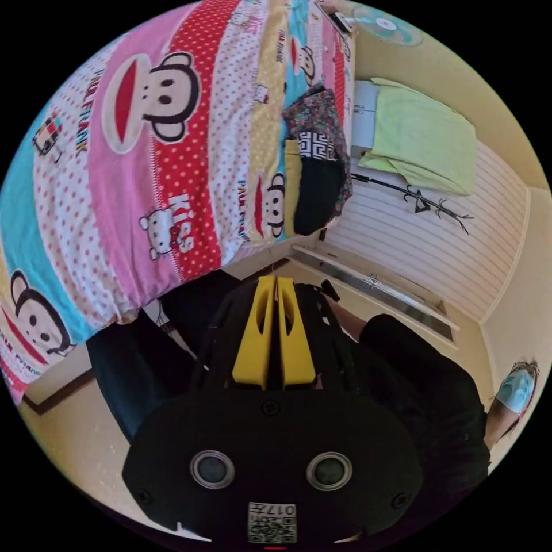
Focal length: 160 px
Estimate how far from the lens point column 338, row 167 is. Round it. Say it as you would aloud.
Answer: forty-five centimetres
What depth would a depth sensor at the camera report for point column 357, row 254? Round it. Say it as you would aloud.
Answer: two hundred twenty-four centimetres
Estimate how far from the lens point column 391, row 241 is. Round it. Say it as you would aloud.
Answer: one hundred seventy-six centimetres
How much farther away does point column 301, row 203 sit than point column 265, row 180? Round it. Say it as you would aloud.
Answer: eleven centimetres
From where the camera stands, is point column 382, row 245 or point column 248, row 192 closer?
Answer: point column 248, row 192
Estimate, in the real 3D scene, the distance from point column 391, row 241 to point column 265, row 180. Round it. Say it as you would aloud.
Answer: two hundred six centimetres
